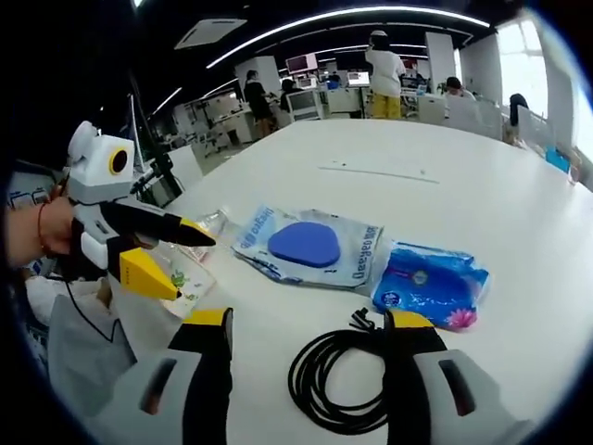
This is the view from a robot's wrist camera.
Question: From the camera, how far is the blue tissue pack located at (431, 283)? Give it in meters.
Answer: 0.18

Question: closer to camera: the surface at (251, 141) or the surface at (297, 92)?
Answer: surface at (297, 92)

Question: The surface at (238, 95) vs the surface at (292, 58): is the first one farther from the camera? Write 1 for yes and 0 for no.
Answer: 1

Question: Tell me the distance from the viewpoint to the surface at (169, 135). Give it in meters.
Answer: 4.01

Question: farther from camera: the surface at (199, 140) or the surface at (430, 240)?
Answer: surface at (199, 140)

